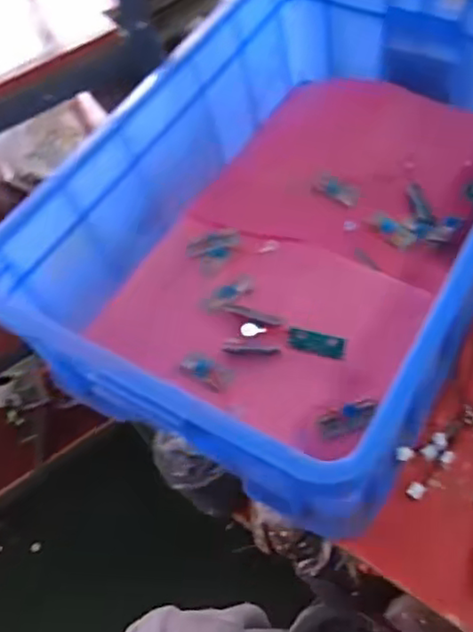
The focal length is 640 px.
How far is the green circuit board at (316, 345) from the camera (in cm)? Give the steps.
Edges: (287, 336), (345, 350)
Physical size ≈ 6.7 cm
Size in pixels = √((345 − 287)² + (350 − 336)²) = 60 px
Distance = focal length × physical size / size in pixels = 640 × 6.7 / 60 = 71.5 cm
